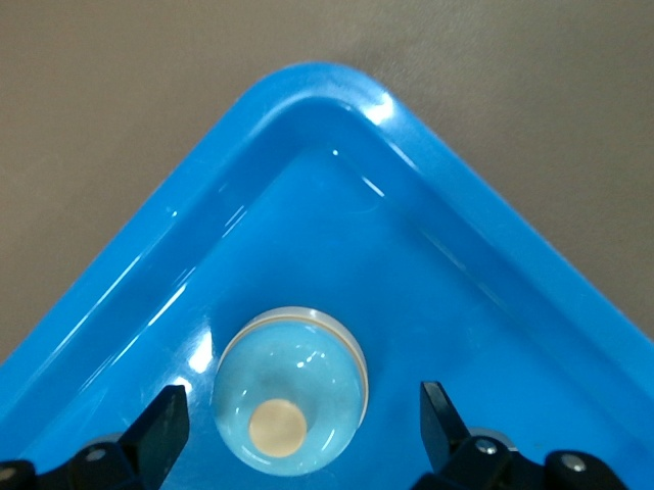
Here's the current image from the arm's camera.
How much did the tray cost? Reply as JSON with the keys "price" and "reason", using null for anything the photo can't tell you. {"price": null, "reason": "The photo shows no price, so the cost of the tray can't be told."}
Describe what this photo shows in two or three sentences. A shiny blue tray with a rounded corner sits on a plain brownish surface. Inside it is a round, glossy light blue object with a cream-coloured edge and a cream circle on it. Two black gripper fingers reach in from the bottom of the view.
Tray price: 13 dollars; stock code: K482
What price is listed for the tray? 13 dollars
Determine the physical width of the object at (x=277, y=428). In millimeters, please. Number only. 19
